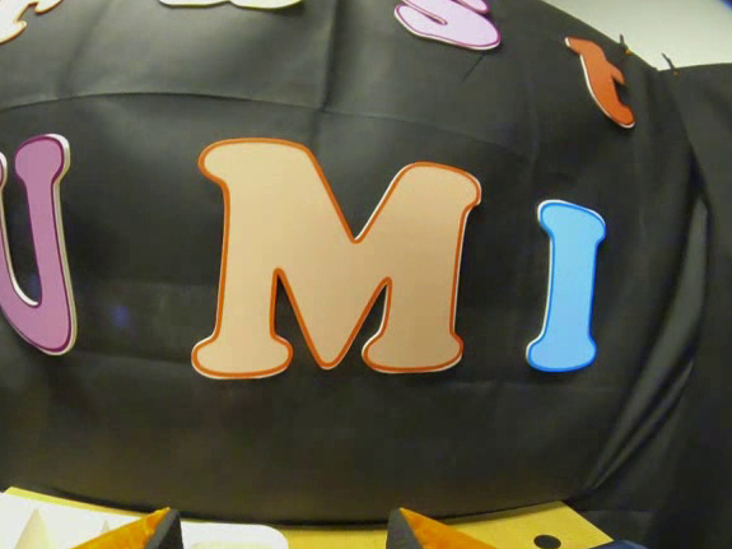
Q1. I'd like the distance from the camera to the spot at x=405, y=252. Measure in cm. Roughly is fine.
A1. 47 cm

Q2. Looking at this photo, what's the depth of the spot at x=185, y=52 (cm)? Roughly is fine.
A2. 38 cm

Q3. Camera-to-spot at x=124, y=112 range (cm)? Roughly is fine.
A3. 36 cm

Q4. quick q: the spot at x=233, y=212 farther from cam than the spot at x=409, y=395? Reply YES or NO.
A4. NO

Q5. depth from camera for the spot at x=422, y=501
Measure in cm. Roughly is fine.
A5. 51 cm

